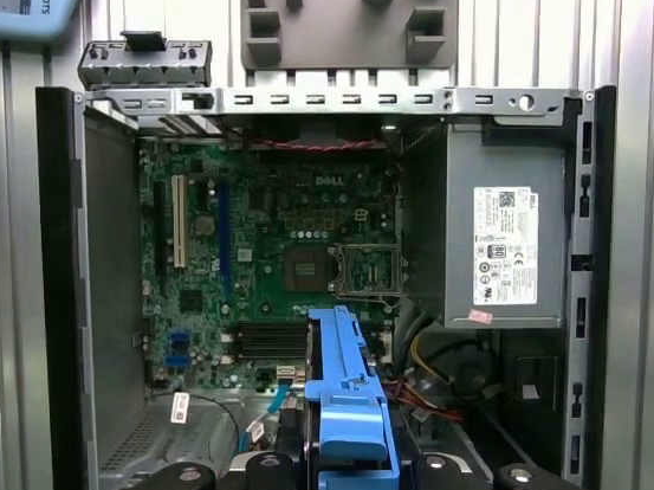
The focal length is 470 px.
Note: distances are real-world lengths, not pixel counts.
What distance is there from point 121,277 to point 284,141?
20.2 cm

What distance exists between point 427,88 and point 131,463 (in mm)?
338

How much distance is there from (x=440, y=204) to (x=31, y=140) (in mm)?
398

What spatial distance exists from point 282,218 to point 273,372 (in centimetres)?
14.9

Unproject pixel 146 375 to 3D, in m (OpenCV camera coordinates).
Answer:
(-0.177, 0.128, 0.449)

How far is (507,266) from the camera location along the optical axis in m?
0.311

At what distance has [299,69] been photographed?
453 mm

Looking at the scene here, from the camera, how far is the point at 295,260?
446 millimetres

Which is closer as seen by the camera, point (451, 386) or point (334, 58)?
point (451, 386)

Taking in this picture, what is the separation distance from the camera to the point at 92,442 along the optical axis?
300 millimetres

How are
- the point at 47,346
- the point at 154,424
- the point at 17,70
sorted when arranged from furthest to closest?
the point at 17,70, the point at 154,424, the point at 47,346

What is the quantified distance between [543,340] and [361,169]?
8.47 inches

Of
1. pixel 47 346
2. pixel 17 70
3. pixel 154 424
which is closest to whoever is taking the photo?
pixel 47 346

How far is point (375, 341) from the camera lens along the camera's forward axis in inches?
17.48

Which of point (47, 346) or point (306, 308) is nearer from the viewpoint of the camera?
point (47, 346)

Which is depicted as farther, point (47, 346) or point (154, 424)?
point (154, 424)

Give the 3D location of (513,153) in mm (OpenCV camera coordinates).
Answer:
(122, -60, 307)

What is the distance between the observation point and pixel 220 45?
1.486 feet

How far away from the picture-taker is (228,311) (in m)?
0.448

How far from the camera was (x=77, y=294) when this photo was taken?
0.962ft

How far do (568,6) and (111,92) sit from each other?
1.424 feet

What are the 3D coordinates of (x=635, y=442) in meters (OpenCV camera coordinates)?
(0.322, 0.205, 0.489)

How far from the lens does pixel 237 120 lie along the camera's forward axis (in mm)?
301
